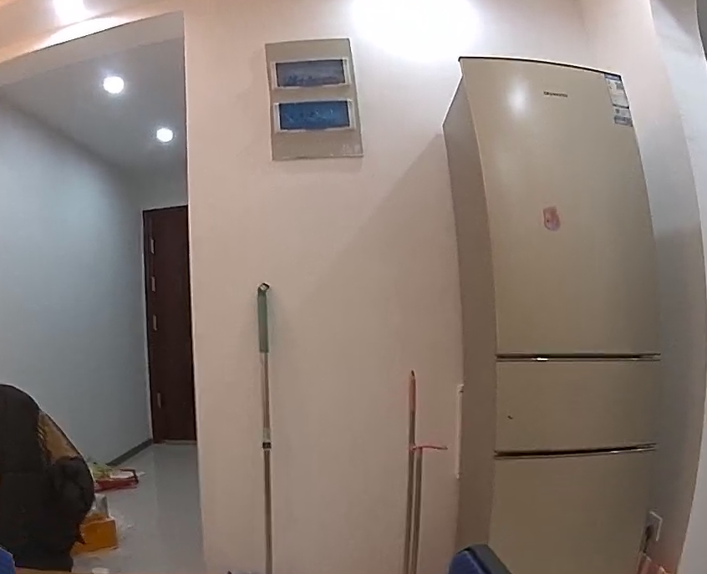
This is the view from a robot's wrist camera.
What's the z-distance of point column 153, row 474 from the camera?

Approx. 3.29 metres.

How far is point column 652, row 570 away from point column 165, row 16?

Approx. 2.74 metres.

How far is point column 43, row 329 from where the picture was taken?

Approx. 2.69 metres.

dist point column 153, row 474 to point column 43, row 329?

Approx. 1.36 metres.

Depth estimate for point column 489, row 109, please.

Approx. 1.31 metres.

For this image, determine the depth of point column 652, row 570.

Approx. 1.27 metres.

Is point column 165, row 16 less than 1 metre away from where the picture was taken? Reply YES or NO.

NO.

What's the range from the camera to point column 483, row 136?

Approx. 1.31 metres.

